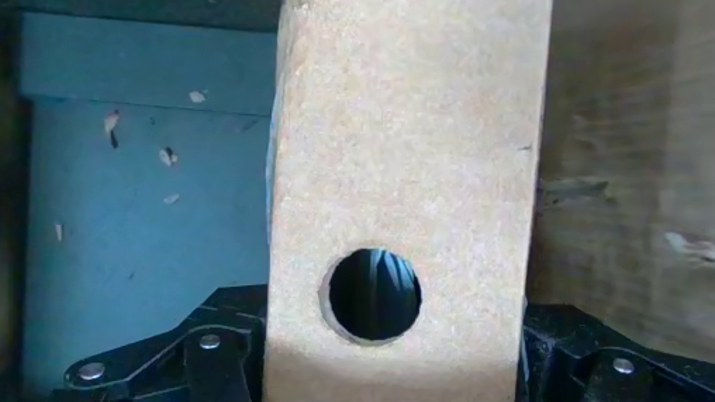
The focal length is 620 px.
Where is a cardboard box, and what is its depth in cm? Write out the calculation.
Pixel: (406, 231)
Edges: (271, 211), (531, 234)
Span in pixels = sqrt((531 - 271)^2 + (234 - 211)^2) = 261 px
Physical span ≈ 4.9 cm
Depth = focal length * physical span / span in pixels = 620 * 4.9 / 261 = 11.6 cm
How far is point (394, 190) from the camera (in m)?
0.115
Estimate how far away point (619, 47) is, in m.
0.155
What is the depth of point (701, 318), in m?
0.127
